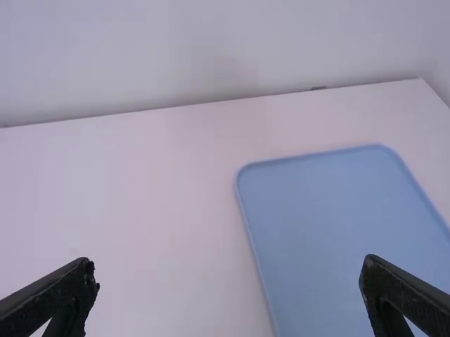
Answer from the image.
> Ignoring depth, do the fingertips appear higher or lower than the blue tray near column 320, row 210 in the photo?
Lower.
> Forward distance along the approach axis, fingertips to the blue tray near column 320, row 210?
About 9.8 inches.
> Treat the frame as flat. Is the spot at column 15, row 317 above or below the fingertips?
Below.
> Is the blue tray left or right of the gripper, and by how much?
5.1 inches right.
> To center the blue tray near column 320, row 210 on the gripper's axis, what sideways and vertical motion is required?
5.1 inches right; 5.6 inches down.
